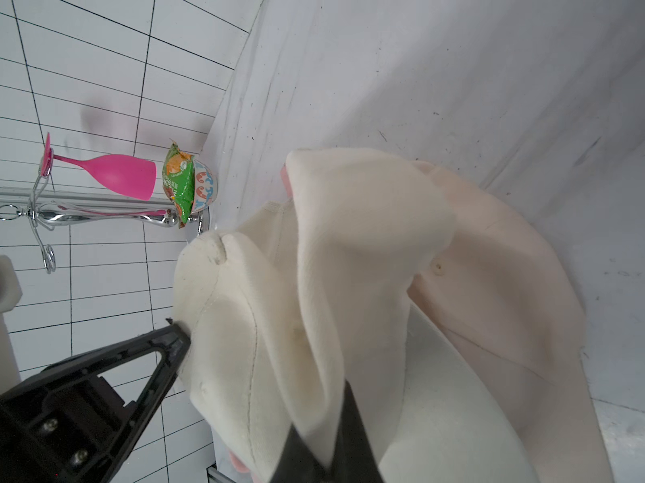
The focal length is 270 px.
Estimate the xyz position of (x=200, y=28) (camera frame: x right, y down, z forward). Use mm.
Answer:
(-209, -340, 468)

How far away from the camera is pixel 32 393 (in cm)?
13.3

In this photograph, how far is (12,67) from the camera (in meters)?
0.46

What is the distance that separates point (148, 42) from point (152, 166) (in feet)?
0.71

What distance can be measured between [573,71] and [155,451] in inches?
37.49

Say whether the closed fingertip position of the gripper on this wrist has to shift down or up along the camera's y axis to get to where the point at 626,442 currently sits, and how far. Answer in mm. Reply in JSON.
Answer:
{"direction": "down", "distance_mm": 48}

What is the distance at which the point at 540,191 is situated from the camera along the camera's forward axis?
0.16 metres

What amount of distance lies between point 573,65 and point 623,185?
0.225 ft

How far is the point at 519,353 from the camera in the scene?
164 mm

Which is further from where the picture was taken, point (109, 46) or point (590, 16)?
point (109, 46)

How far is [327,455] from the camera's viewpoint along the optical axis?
0.07 metres

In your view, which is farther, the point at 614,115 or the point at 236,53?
the point at 236,53

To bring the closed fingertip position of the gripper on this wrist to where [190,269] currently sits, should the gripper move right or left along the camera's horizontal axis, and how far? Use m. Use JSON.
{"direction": "left", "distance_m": 0.088}

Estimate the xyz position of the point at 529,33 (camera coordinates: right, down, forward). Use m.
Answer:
(0.128, -0.120, 0.164)

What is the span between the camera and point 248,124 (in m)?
0.48

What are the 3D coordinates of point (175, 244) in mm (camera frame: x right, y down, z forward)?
(-464, 10, 871)

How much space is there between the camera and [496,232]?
6.72 inches

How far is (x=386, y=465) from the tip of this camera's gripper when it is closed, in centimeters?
6.8

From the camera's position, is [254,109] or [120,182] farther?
[120,182]

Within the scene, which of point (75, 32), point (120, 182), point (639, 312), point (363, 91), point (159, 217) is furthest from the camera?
point (159, 217)

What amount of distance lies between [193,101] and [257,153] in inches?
10.28

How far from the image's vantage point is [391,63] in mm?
246

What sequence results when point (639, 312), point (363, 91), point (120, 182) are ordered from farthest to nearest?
1. point (120, 182)
2. point (363, 91)
3. point (639, 312)

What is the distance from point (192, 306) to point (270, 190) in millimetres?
280

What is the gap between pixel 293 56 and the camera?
367 millimetres

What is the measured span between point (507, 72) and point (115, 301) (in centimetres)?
90.9

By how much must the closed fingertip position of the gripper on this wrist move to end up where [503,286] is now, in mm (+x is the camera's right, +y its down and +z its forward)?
(111, -24, 72)
